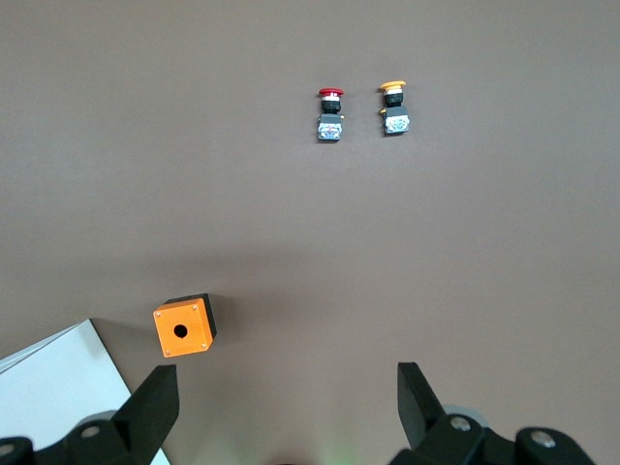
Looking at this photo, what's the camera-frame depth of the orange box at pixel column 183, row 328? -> 23.3 inches
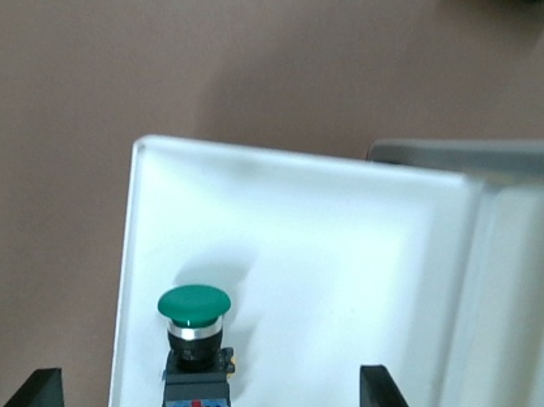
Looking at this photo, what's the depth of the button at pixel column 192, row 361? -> 10.7 inches
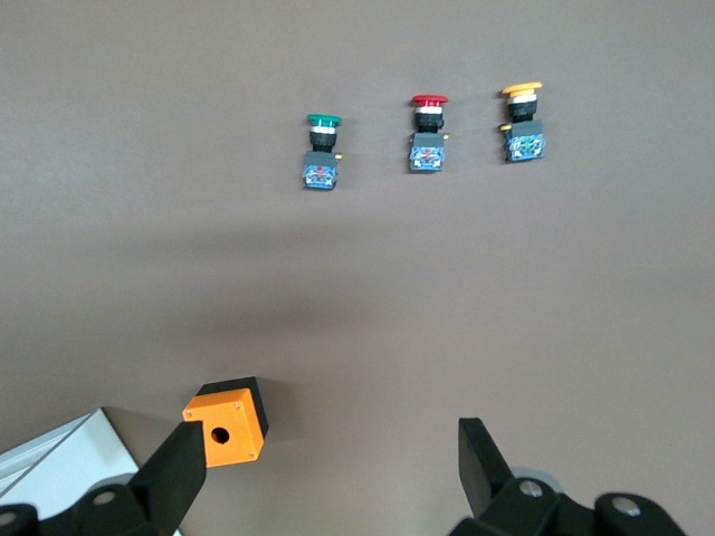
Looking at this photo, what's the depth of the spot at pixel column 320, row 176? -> 18.3 inches
